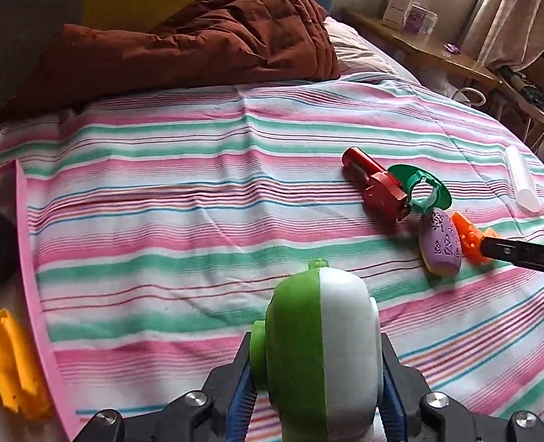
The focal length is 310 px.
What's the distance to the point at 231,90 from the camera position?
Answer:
Roughly 39.7cm.
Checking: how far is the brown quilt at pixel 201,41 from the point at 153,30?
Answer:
Roughly 30.0cm.
